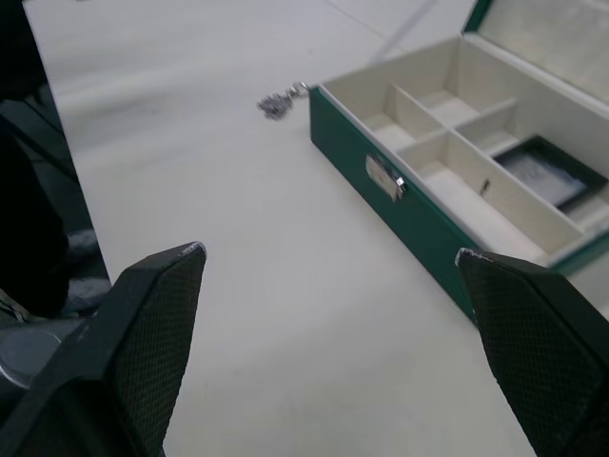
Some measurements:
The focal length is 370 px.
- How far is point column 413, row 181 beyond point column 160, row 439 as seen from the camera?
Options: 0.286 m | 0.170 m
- 0.170 m
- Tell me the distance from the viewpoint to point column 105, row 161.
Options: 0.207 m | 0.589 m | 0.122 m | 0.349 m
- 0.349 m
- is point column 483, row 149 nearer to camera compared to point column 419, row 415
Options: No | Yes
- No
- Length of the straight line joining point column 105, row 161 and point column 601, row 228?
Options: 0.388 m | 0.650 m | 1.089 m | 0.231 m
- 0.388 m
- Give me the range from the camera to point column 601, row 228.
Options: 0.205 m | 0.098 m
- 0.205 m
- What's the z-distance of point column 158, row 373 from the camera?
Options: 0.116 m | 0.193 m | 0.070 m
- 0.070 m
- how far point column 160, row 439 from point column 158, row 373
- 0.013 m
